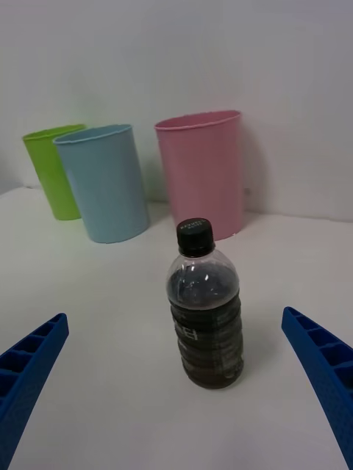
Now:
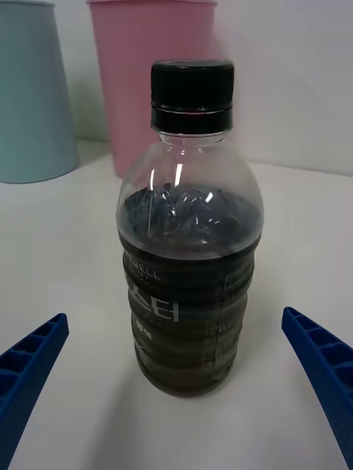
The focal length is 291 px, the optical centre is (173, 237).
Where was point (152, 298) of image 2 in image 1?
[183, 327]
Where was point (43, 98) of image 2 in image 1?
[125, 185]
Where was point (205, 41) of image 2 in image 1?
[234, 141]
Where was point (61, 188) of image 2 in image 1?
[137, 246]
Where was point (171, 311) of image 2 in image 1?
[193, 334]
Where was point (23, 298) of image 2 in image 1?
[117, 325]
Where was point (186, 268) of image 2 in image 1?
[196, 313]
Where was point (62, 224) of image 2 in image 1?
[139, 274]
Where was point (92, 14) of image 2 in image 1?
[156, 134]
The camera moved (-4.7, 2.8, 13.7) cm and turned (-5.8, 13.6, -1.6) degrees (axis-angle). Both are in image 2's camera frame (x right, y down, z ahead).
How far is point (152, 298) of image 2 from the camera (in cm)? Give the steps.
Match in image 1: (183, 327)
Lens distortion: small
Corrected for the turn = (183, 327) rotated by (5.8, -13.6, 1.6) degrees = (112, 296)
Disparity in x = 112 − 152 = -40 px
Pixels from centre = 112 − 173 = -61 px
Depth = (focal length × move right − pixels from centre × move ahead) / disparity = (291 × (-4.7) − (-61) × 13.7) / (-40) = (-1367.7 − (-835.7)) / (-40) = -532 / (-40) = 13.3 cm
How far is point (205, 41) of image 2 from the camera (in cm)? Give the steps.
Match in image 1: (234, 141)
Lens distortion: too large to triangulate
Estimated depth ≈ 35.3 cm
